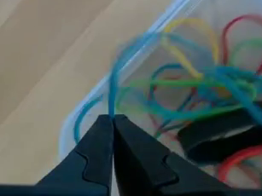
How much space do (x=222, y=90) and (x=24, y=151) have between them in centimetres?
14.6

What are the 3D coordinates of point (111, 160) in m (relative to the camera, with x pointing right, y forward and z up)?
(-0.005, 0.072, -0.016)

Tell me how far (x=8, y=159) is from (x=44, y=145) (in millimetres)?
34

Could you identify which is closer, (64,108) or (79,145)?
(79,145)

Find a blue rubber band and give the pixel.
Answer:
[115,71]

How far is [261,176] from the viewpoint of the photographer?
0.200 m

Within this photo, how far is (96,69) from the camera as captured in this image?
0.189m

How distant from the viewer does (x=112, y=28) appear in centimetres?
18.3

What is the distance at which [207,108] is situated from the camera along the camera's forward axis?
7.04 inches

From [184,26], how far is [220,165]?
8.5 centimetres

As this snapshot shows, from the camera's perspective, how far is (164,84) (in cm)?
18.8

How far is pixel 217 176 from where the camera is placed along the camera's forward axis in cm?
17.3

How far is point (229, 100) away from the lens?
176 mm

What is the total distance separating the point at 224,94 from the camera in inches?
7.04

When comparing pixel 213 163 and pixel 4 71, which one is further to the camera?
pixel 4 71

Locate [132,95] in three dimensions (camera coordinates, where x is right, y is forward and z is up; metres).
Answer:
(0.000, 0.191, 0.002)

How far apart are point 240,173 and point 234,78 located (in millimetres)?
64

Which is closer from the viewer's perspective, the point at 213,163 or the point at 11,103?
the point at 213,163
